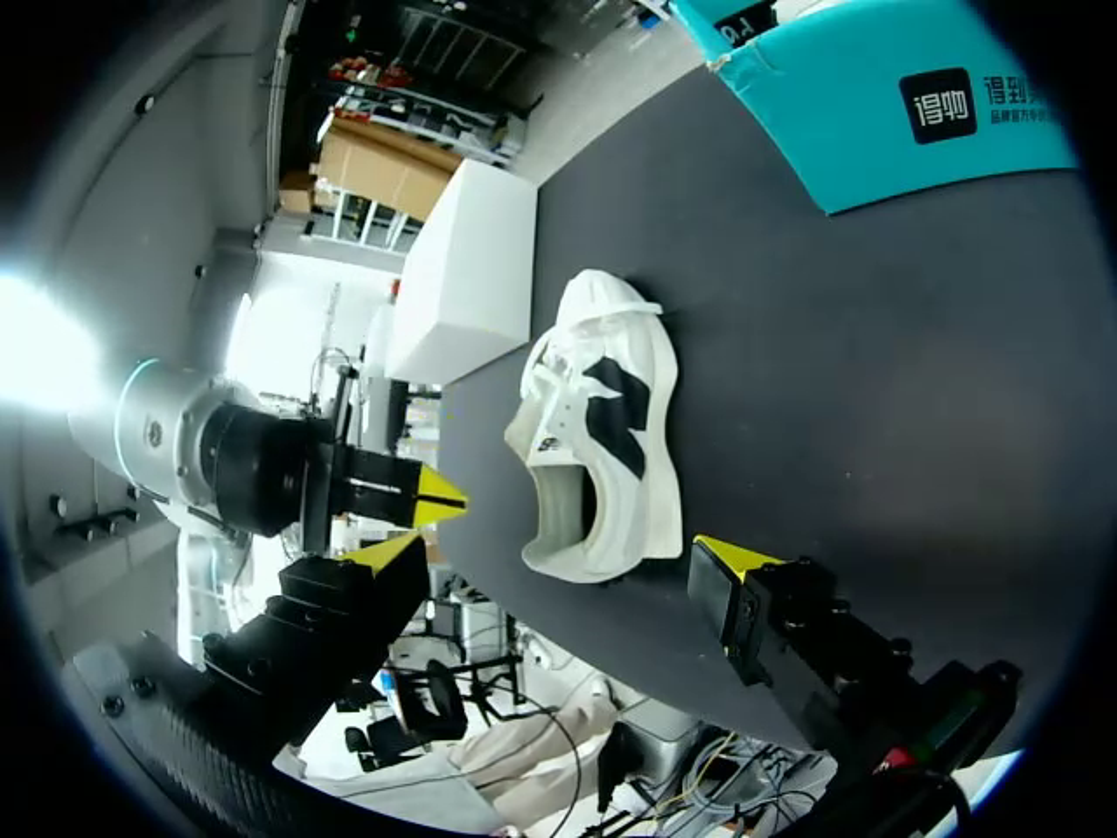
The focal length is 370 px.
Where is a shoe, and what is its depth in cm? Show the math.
Location: (603, 370)
Edge pixels: (506, 429), (663, 424)
Span in pixels = √((663 − 506)² + (429 − 424)²) = 157 px
Physical span ≈ 12.9 cm
Distance from the camera = focal length × physical span ÷ span in pixels = 370 × 12.9 ÷ 157 = 30.4 cm
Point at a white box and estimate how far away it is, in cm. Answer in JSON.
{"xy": [463, 306], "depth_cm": 45.9}
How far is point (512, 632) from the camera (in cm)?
179.8
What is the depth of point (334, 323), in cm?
393.1
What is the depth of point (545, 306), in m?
0.50
